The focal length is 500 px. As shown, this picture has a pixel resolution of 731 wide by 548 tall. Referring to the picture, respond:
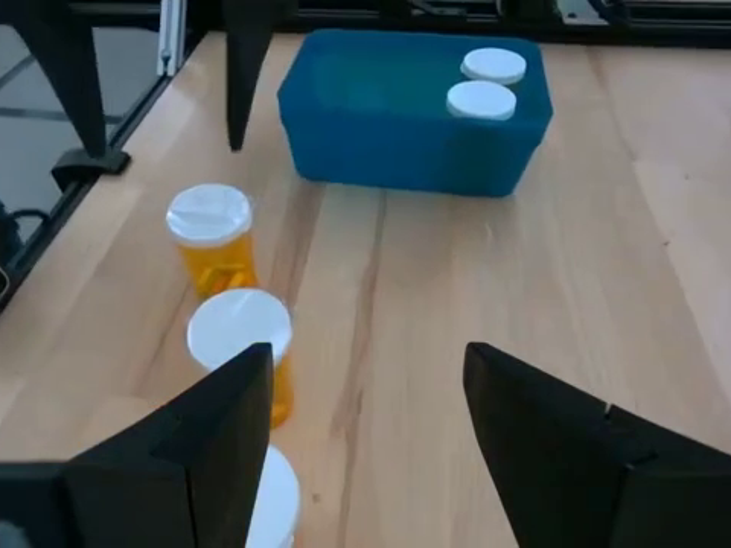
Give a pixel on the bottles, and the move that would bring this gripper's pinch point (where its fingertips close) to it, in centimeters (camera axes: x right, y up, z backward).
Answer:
(213,235), offset (-7.8, 3.9, -13.9)

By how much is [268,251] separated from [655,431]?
0.932 feet

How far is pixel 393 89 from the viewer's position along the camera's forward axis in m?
0.44

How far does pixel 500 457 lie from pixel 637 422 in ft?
0.09

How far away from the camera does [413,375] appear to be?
0.27m

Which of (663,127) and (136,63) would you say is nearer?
(663,127)

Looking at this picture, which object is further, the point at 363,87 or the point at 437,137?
the point at 363,87

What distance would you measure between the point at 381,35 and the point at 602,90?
223 millimetres

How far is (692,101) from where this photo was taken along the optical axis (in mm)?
470

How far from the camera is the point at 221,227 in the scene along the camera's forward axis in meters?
0.25

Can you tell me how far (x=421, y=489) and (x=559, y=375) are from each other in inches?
3.97

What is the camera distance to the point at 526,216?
36.1cm

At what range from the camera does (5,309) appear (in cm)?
29.0

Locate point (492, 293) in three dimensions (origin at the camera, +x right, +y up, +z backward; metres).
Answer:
(0.077, -0.012, -0.313)

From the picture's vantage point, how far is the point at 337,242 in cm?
33.8

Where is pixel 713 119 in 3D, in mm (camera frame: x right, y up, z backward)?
(296, 132, -449)

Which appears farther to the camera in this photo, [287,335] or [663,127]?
[663,127]

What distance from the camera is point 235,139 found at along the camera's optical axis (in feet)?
0.74
